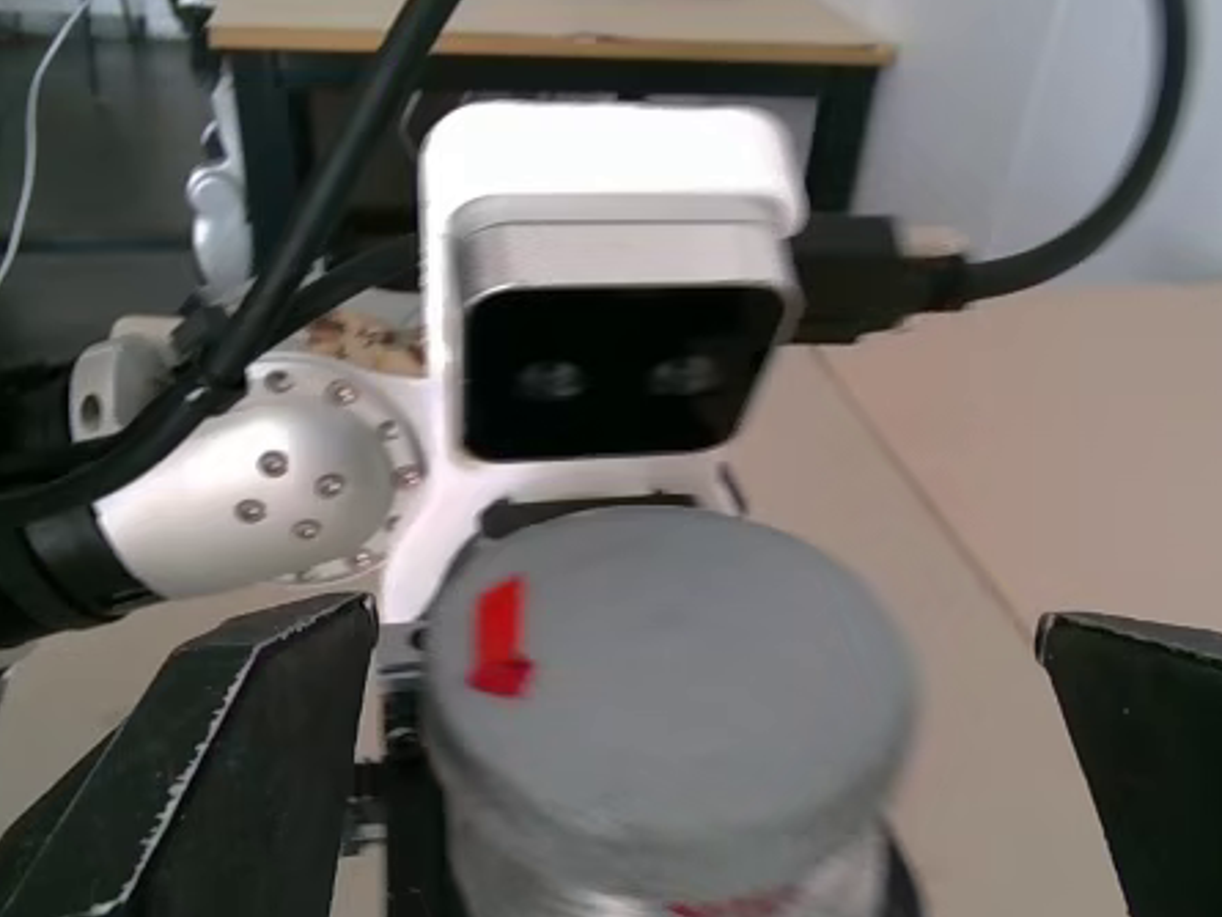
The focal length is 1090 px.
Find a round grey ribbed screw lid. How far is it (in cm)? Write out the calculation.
Pixel: (704, 734)
Opposite edges: (432, 702), (913, 702)
Size in pixels = 913 - 432 = 481 px
Actual size ≈ 4.1 cm
Depth = focal length * actual size / size in pixels = 1090 * 4.1 / 481 = 9.3 cm
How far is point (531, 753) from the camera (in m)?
0.086
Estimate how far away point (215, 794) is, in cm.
6.6
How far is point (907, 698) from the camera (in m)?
0.094
